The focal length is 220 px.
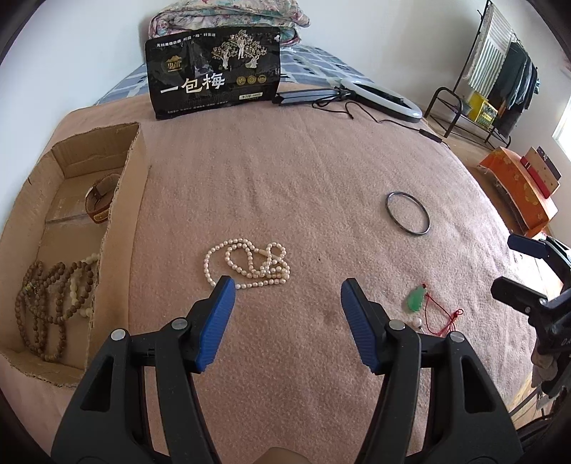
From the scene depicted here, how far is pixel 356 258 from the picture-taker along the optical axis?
0.656ft

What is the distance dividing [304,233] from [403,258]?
11.1cm

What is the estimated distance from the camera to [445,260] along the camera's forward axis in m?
0.22

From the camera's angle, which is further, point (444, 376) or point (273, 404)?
point (273, 404)

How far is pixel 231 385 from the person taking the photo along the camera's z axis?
4.84 inches

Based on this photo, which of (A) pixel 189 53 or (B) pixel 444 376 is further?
(A) pixel 189 53

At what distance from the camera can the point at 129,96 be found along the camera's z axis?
0.39 m

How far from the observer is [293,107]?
0.38 meters

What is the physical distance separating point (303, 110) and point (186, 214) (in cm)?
29.5

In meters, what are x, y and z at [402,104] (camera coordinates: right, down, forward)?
(0.352, -0.365, 0.525)

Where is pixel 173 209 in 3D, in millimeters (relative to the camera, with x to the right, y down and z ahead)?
(-114, -15, 202)

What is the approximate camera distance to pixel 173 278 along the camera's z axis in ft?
0.53

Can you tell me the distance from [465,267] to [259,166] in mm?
299

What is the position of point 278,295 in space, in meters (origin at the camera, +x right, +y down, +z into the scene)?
(-0.006, 0.056, 0.169)

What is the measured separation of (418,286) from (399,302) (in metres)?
0.03

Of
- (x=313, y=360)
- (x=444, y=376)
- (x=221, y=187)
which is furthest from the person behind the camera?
(x=221, y=187)

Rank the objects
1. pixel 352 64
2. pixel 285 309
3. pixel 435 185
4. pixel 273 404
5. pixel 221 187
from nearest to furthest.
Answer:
1. pixel 273 404
2. pixel 285 309
3. pixel 221 187
4. pixel 435 185
5. pixel 352 64

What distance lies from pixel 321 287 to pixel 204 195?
14.8cm

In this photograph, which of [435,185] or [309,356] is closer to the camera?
[309,356]

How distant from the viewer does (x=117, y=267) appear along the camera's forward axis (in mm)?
125

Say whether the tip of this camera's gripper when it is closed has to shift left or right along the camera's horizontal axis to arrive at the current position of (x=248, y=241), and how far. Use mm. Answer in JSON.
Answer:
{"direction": "left", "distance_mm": 33}

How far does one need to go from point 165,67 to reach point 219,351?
0.38 metres

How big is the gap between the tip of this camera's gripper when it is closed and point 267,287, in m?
0.05

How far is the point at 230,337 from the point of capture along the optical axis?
144 millimetres

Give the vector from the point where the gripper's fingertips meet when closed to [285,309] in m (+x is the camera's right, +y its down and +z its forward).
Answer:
(0.000, 0.031, 0.033)

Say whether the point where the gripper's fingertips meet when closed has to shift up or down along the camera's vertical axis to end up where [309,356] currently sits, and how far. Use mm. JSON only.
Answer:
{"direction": "down", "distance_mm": 64}

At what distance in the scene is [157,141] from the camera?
0.874ft
